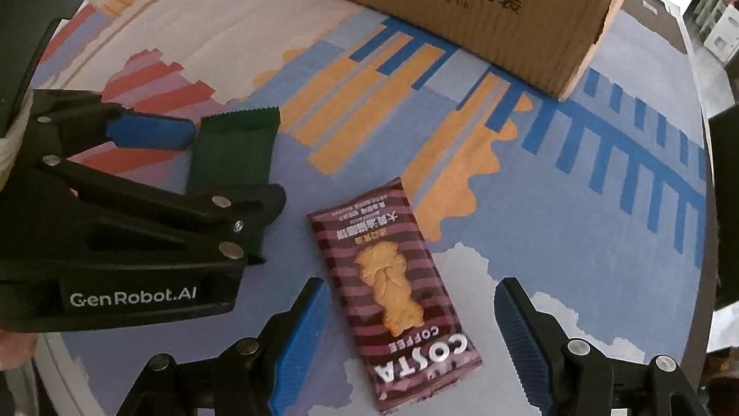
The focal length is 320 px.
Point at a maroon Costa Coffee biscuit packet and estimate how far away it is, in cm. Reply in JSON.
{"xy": [414, 349], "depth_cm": 11.6}
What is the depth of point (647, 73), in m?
0.226
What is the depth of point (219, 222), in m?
0.088
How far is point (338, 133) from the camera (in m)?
0.168
